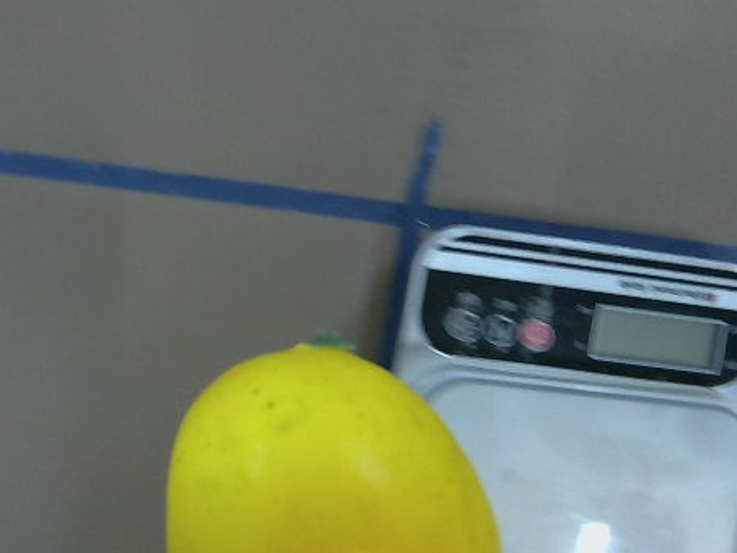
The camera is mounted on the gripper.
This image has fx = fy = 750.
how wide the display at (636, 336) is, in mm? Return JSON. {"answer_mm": 20}
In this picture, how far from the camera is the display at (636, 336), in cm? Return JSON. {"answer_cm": 29.4}
